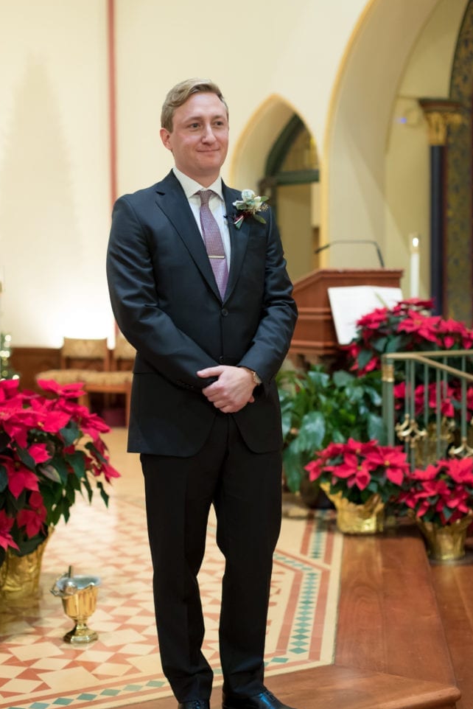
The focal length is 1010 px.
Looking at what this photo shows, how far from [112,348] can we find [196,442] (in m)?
8.21

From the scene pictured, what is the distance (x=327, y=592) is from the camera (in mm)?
4127

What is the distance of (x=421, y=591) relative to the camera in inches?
159

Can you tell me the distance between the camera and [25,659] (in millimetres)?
3372

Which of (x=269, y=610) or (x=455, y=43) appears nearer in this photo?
(x=269, y=610)

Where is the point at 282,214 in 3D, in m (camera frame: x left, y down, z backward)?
(-0.47, -1.43, -10.35)

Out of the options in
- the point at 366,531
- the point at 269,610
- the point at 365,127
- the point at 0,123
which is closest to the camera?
the point at 269,610

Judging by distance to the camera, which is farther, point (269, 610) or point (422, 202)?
point (422, 202)

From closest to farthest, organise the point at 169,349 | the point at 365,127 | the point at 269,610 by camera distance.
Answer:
1. the point at 169,349
2. the point at 269,610
3. the point at 365,127

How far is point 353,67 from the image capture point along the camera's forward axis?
7993 mm

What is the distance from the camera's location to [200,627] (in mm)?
2579

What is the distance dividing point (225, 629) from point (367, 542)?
90.8 inches

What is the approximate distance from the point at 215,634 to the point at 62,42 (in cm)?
828

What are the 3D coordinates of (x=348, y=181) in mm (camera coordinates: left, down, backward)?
(-921, -1416, -8301)

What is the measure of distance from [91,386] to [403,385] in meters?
5.05

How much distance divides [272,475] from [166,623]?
453 millimetres

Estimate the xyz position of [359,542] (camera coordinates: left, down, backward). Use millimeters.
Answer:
(-590, 899, -4830)

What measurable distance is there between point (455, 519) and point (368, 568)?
21.3 inches

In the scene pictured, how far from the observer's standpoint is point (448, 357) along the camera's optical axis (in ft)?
17.6

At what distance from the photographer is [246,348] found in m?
2.57

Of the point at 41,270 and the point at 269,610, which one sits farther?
the point at 41,270

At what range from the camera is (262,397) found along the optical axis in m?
2.55

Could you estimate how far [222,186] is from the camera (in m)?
2.64
